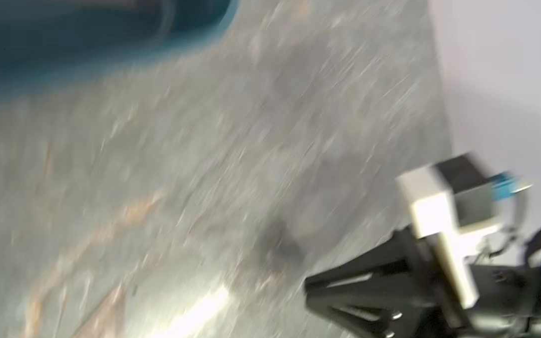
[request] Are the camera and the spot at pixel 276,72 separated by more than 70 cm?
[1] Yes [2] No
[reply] [2] No
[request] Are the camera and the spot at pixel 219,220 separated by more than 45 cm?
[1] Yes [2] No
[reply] [2] No
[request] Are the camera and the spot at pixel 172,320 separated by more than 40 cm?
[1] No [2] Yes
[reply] [1] No
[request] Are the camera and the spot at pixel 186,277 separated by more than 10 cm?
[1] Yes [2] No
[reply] [1] Yes
